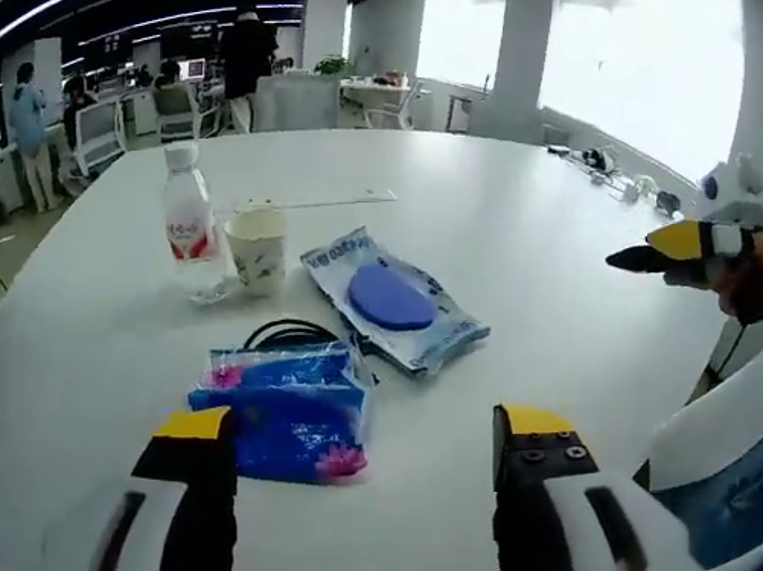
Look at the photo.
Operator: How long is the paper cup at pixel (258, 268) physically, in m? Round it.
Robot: 0.10 meters.
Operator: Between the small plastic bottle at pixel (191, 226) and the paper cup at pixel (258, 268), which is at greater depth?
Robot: The paper cup.
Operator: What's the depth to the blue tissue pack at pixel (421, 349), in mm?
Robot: 302 millimeters.
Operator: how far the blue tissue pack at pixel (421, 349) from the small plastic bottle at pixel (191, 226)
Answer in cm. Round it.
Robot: 25 centimeters.
